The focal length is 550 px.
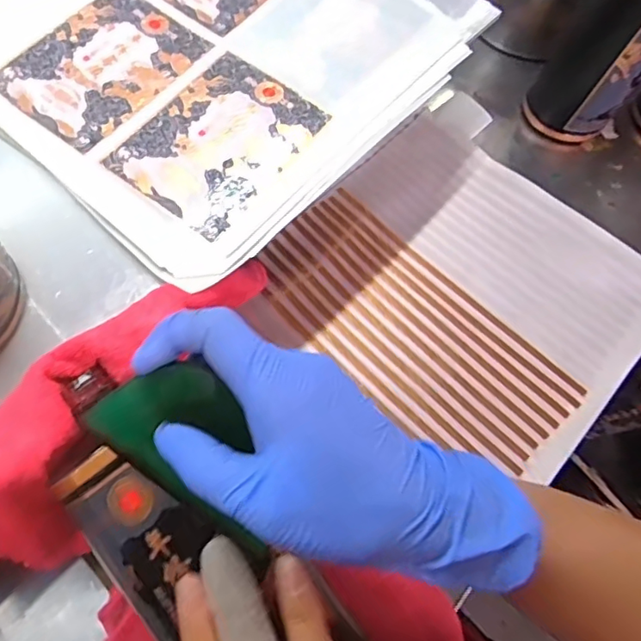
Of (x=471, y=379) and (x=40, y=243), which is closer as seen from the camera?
(x=40, y=243)

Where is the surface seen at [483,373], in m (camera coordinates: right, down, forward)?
(0.122, 0.038, 0.461)

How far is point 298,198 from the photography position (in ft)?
1.142

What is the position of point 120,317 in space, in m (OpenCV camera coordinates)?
(-0.106, -0.002, 0.282)

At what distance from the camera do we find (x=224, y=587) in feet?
0.740

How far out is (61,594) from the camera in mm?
354

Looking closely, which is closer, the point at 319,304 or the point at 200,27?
the point at 200,27

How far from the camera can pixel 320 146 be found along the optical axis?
365 mm

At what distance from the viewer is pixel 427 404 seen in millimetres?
442

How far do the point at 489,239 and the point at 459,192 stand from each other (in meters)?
0.053

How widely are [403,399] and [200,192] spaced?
0.221m

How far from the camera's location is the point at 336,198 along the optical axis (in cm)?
49.8

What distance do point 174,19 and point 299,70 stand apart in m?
0.105

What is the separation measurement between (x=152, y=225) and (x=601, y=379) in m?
0.363

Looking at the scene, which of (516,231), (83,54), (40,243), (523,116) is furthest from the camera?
(523,116)

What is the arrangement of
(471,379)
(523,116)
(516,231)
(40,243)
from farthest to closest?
(523,116) → (516,231) → (471,379) → (40,243)

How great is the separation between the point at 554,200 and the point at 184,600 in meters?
0.454

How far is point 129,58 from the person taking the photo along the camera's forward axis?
36.3 centimetres

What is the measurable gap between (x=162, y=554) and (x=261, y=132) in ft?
0.844

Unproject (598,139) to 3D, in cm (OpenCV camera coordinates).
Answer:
(26.8, -18.1, 57.4)

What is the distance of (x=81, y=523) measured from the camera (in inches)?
9.93

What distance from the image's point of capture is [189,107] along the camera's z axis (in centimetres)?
35.8

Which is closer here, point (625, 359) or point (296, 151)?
point (296, 151)
